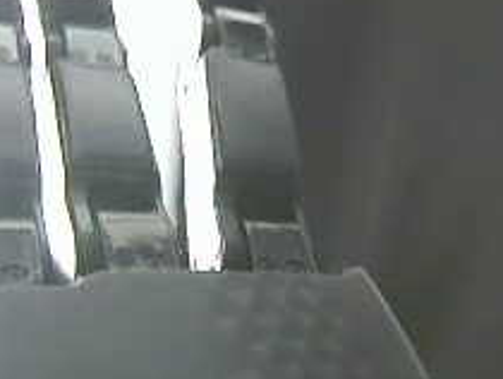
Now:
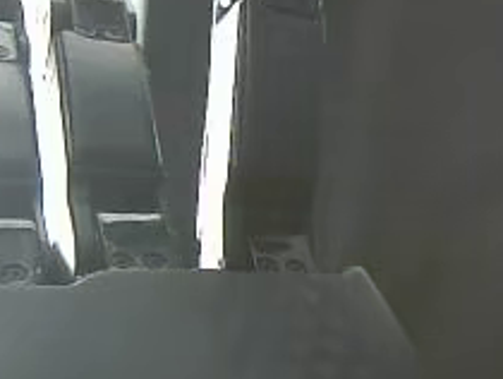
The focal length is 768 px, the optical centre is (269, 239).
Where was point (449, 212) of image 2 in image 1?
[480, 183]
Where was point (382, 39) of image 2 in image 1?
[418, 9]
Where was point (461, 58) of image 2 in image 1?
[497, 29]
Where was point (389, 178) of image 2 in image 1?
[420, 149]
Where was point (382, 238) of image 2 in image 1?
[411, 209]
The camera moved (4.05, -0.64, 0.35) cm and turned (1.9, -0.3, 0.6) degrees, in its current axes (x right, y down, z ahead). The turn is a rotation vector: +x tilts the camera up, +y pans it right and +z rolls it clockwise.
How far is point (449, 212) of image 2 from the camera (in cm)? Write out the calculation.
In image 1: (480, 183)
Lens distortion: small
Corrected for the turn = (480, 183) rotated by (-1.9, 0.3, -0.6) degrees = (483, 206)
Shift in x = 483 - 449 = 34 px
Pixels from centre = 483 - 269 = 214 px
Depth = (focal length * move right - pixels from centre * move ahead) / shift = (768 * 4.05 - 214 * 0.35) / 34 = (3110.4 - 74.9) / 34 = 3035.5 / 34 = 89.3 cm
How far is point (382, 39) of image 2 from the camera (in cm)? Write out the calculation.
In image 1: (418, 9)
Lens distortion: small
Corrected for the turn = (418, 9) rotated by (-1.9, 0.3, -0.6) degrees = (419, 35)
Shift in x = 419 - 382 = 37 px
Pixels from centre = 419 - 269 = 150 px
Depth = (focal length * move right - pixels from centre * move ahead) / shift = (768 * 4.05 - 150 * 0.35) / 37 = (3110.4 - 52.5) / 37 = 3057.9 / 37 = 82.6 cm
